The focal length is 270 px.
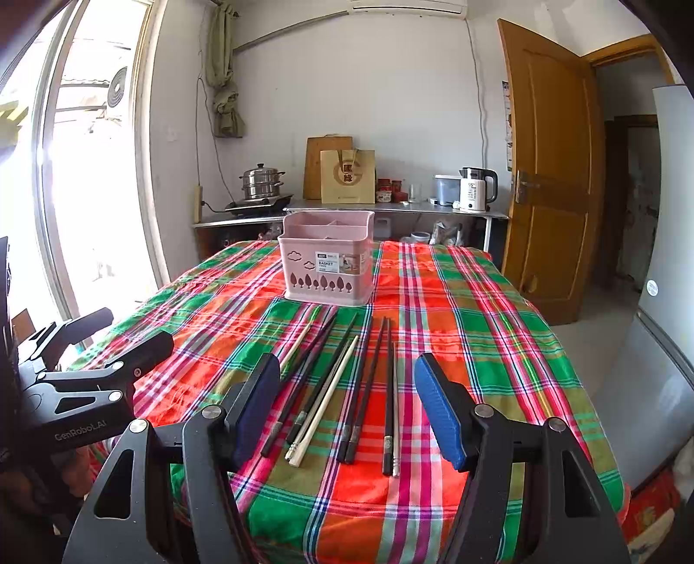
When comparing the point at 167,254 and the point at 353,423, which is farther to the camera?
the point at 167,254

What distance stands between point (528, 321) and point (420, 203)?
51.86 inches

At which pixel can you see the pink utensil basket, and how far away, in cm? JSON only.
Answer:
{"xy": [328, 265], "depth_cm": 41.7}

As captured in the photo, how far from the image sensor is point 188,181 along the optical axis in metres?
1.343

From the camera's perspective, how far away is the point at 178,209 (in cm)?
132.0

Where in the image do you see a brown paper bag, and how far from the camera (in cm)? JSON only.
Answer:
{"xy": [348, 177], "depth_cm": 142.4}

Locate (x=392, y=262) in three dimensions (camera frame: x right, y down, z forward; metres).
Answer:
(0.110, -0.066, 0.611)

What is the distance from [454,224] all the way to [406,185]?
1.328 ft

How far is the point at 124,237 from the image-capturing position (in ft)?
3.991

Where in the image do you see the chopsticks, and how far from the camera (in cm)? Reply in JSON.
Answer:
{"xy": [330, 394], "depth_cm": 26.2}

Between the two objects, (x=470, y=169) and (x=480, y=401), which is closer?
(x=480, y=401)

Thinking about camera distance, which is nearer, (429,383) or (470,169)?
(429,383)

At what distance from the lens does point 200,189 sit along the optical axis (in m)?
1.409

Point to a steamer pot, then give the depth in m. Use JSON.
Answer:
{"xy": [261, 182], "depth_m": 1.466}

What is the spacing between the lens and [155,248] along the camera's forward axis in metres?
1.253

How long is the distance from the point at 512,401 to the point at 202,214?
1805 mm

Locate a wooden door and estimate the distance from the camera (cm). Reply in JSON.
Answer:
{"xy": [549, 174], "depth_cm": 105.3}

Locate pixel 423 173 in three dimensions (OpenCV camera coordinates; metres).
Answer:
(0.513, -0.770, 1.581)

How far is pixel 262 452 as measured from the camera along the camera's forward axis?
195 millimetres

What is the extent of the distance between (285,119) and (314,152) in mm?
356

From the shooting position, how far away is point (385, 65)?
1.287 metres

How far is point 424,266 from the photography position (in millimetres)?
587

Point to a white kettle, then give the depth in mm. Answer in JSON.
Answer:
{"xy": [475, 190], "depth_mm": 1167}
